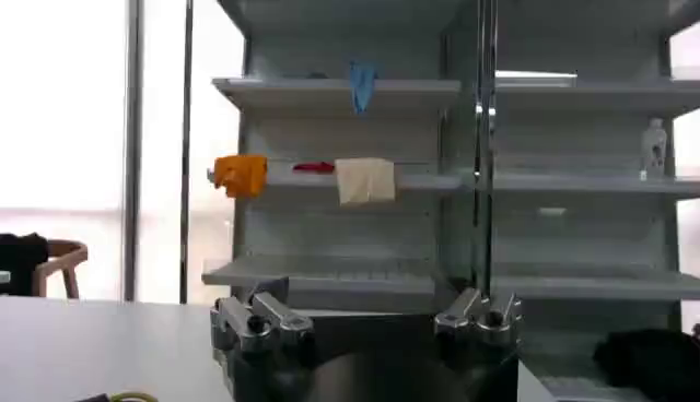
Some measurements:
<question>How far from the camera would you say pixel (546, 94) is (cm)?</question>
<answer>Seen from the camera, pixel (546, 94) lies at a depth of 122.8 centimetres.</answer>
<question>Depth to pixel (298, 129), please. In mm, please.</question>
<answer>Measured from the camera, pixel (298, 129) is 1654 millimetres away.</answer>
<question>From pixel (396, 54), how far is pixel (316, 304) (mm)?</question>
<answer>The vector from pixel (396, 54) to pixel (316, 304) has a length of 1181 millimetres.</answer>
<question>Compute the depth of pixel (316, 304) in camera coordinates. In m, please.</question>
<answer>The estimated depth of pixel (316, 304) from the camera is 1.621 metres.</answer>
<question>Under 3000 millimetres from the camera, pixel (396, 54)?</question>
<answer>yes</answer>
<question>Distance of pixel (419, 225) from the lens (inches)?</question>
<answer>Pixel (419, 225) appears at a camera distance of 62.9 inches.</answer>
